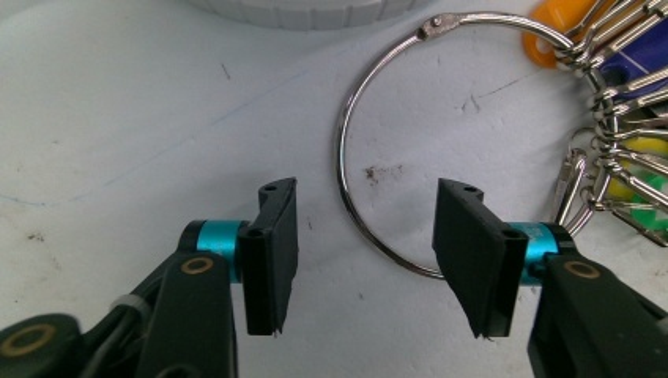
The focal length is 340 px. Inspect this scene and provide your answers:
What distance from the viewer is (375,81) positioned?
4.40 inches

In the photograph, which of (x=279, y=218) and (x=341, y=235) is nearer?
(x=279, y=218)

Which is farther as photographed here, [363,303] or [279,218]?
[363,303]

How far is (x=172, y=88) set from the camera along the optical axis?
0.109 metres

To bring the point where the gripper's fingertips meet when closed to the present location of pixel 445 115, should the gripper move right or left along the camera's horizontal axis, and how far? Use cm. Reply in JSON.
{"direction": "right", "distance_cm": 2.8}

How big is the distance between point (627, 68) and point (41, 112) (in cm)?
18.5

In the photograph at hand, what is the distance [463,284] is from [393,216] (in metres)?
0.043

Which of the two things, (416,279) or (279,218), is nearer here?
(279,218)

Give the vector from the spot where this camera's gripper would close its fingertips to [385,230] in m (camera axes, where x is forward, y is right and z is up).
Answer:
(0.006, 0.008, -0.007)

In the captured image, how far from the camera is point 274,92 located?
0.111m

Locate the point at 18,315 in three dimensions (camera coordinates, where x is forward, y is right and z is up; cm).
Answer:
(11.9, -11.0, -4.4)

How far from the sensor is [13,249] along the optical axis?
0.377 feet

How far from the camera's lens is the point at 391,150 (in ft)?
0.379

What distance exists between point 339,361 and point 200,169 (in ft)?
0.281

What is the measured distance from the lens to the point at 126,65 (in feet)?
0.353

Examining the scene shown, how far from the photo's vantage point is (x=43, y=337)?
0.161 ft

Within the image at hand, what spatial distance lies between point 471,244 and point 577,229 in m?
0.063

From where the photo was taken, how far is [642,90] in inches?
4.09

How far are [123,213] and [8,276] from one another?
0.046m

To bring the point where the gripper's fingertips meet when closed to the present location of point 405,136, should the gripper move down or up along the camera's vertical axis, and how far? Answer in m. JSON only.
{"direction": "up", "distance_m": 0.025}

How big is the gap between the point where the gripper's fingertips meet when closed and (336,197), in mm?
11

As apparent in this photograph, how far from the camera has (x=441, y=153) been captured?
11.6 cm

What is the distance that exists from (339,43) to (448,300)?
97mm

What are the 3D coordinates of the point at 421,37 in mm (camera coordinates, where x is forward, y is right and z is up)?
(108, 28, 48)

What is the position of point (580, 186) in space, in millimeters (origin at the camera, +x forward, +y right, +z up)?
(116, 84, 1)
